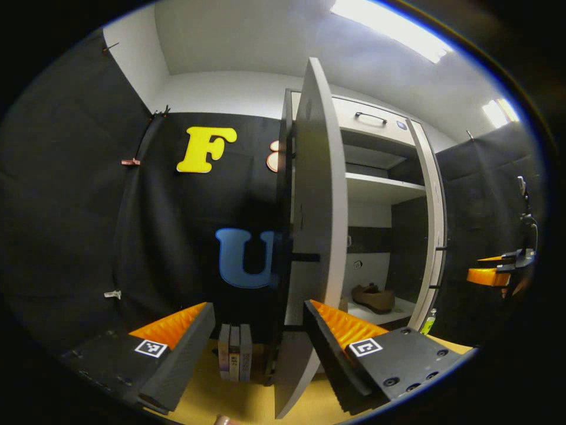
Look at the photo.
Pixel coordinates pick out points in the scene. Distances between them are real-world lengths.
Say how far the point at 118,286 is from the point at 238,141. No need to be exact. 104 cm
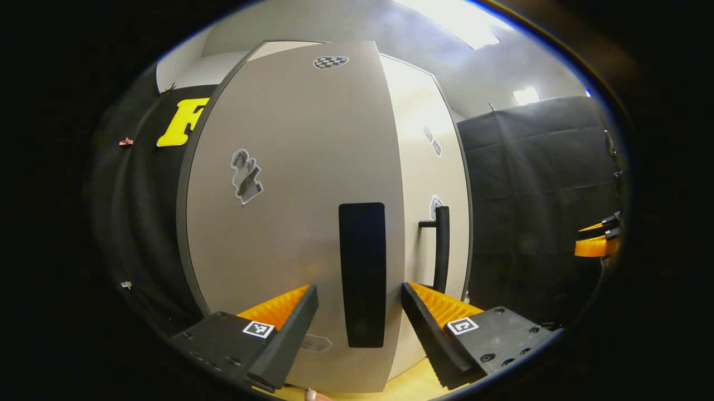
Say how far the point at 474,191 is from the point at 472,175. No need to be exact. 14 cm
